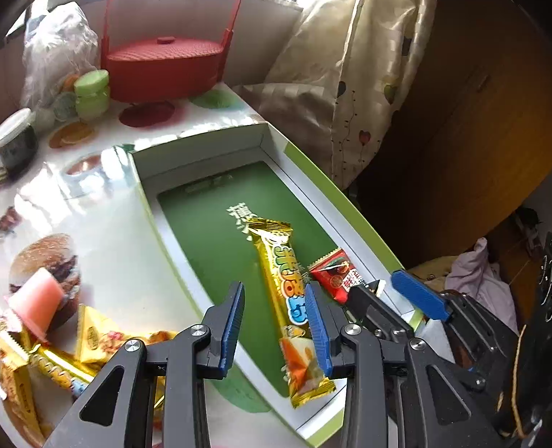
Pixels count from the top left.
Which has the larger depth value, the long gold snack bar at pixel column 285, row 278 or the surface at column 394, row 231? The surface at column 394, row 231
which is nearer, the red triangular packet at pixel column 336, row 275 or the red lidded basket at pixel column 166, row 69 The red triangular packet
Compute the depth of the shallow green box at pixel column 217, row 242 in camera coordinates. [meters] 0.166 meters
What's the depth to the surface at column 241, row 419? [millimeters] 100 millimeters
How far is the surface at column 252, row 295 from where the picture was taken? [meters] 0.151 meters
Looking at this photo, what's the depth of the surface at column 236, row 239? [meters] 0.172 meters
